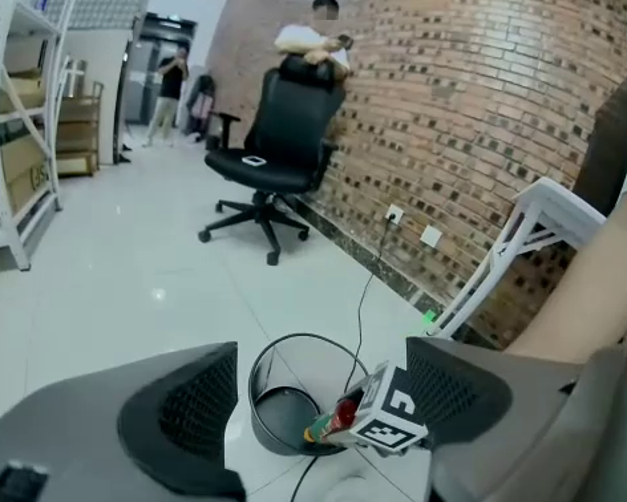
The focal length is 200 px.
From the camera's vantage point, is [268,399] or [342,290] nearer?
[268,399]

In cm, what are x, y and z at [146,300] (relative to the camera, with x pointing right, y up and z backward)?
(-60.6, -18.6, -60.9)

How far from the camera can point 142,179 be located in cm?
135.4

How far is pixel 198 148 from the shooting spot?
2.911 meters

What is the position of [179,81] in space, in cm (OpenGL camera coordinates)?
(-205.9, 252.8, -214.4)

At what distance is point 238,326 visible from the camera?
680mm

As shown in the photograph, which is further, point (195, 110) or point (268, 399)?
point (195, 110)

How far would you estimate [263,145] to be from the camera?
110.8 centimetres

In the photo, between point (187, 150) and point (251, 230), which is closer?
point (251, 230)

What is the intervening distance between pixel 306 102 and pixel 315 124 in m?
0.149

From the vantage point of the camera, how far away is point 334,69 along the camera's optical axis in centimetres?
95.1

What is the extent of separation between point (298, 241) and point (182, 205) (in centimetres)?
84.5

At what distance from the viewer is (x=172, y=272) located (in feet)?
2.485

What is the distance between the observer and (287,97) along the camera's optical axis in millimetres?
1019

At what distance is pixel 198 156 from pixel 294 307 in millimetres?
2746

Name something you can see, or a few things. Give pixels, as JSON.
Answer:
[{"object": "bin", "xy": [276, 373]}, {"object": "bottle", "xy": [326, 420]}]

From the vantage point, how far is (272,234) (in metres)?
1.069

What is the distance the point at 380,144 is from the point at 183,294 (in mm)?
1281
